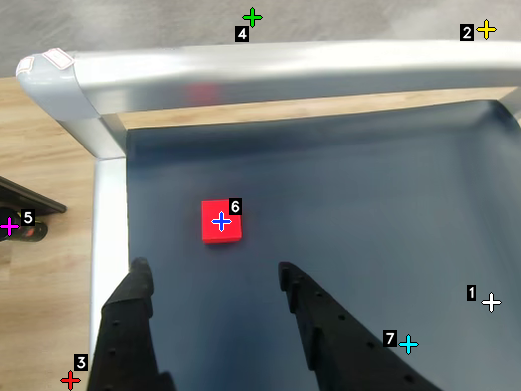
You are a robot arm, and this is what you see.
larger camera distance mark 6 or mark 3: mark 3
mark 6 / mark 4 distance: 1505 mm
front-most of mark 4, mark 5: mark 5
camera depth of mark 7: 219 mm
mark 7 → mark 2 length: 2183 mm
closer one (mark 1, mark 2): mark 1
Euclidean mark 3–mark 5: 538 mm
